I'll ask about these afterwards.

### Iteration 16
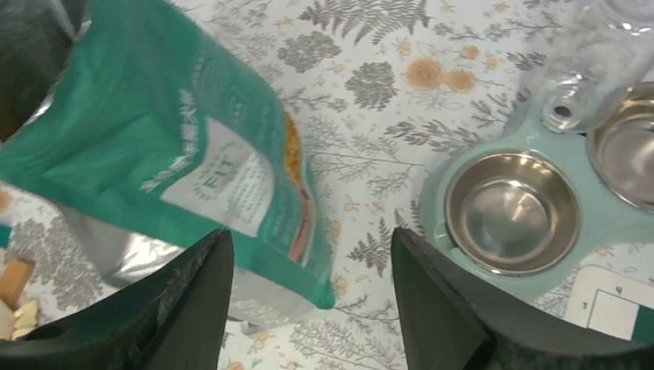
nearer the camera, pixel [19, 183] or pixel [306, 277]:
pixel [19, 183]
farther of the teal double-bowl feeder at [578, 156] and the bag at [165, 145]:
the teal double-bowl feeder
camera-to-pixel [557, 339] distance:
0.07 metres

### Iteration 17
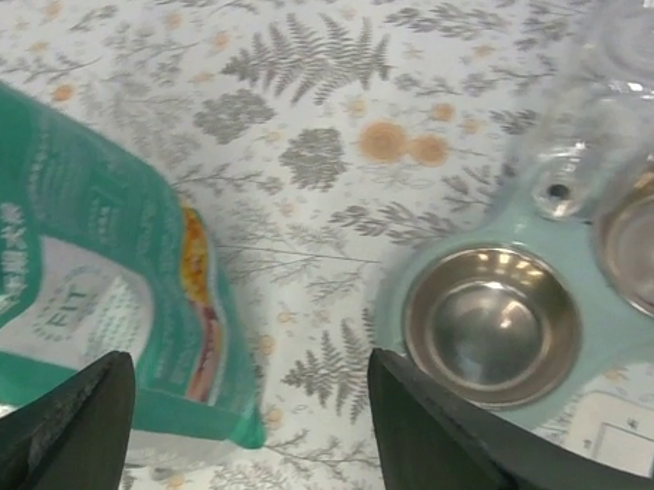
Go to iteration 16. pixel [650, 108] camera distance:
0.49 metres
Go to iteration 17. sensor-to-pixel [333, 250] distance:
0.53 metres
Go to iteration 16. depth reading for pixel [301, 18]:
0.62 metres
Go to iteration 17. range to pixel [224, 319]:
0.38 metres
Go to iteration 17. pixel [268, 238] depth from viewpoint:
0.53 metres
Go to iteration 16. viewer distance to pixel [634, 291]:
0.48 metres
